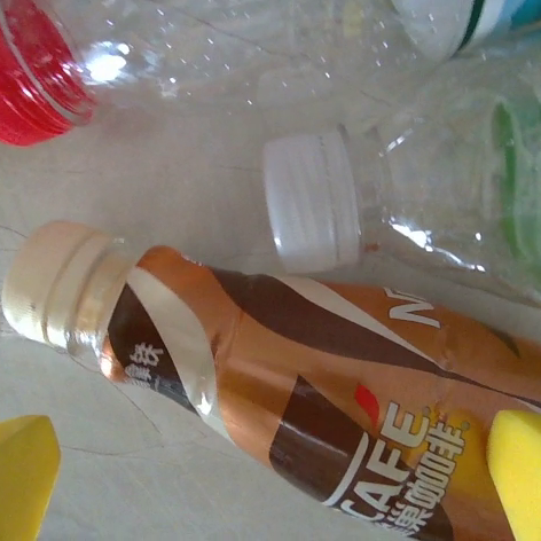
1. Splitting the picture with one vertical line so the red-cap bottle at [12, 65] and the brown bottle at [338, 382] land on different sides, which side gets the red-cap bottle at [12, 65]: left or right?
a. left
b. right
a
2. For the red-cap bottle at [12, 65] to be kept by the crop, which half of the frame should be trimmed off, right or left?
a. right
b. left
a
3. Starting a slow downward pan at the top of the picture, which would a viewer see before the other: the red-cap bottle at [12, 65] or the brown bottle at [338, 382]?
a. the brown bottle
b. the red-cap bottle
b
